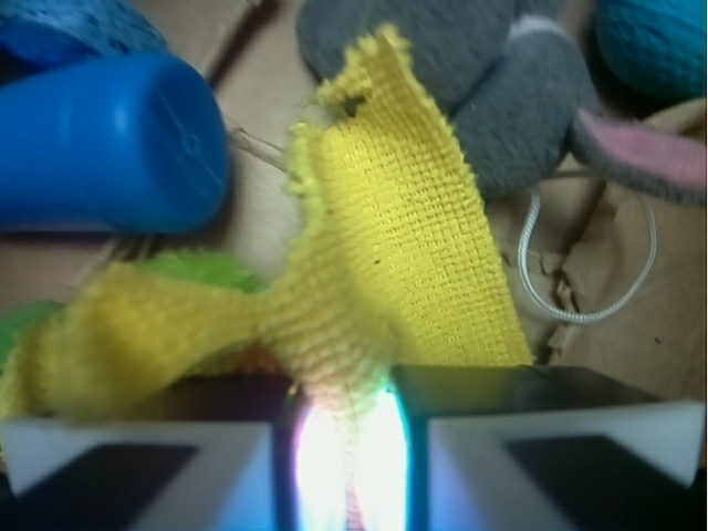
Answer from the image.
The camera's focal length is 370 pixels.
Question: The grey plush mouse at x=498, y=76 is less than 3 centimetres from camera, true? Answer in JSON.
Answer: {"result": false}

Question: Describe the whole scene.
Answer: A gripper at the bottom of the view has a strip of yellow woven fabric between its jaws, with a bright light shining there. Around the fabric are a smooth blue object, a grey plush toy with a pink-lined part and a thin looped cord, and a teal rounded item in the top right corner. They lie on a brown surface that looks like worn, torn cardboard.

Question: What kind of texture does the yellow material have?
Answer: It has a coarse, woven texture with a visible grid of threads.

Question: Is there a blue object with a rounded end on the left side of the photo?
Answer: Yes, a smooth blue object with a rounded end is on the left.

Question: Estimate the distance that separates the surface at x=370, y=103 and the grey plush mouse at x=498, y=76. Use centimetres. Answer in JSON.
Answer: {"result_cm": 2.4}

Question: How long would a straight line from the yellow cloth at x=397, y=266 to the surface at x=64, y=258 be in centimetres? Answer in JSON.
Answer: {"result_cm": 9.1}

